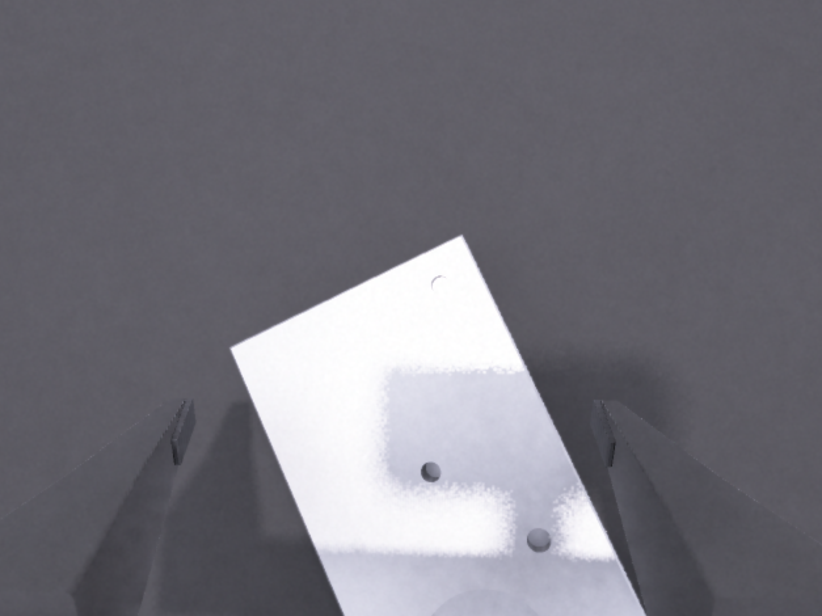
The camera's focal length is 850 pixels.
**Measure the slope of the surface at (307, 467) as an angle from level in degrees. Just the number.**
0

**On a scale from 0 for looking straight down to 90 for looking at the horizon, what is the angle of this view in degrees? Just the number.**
9

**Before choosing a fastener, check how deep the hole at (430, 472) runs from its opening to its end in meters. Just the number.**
0.01

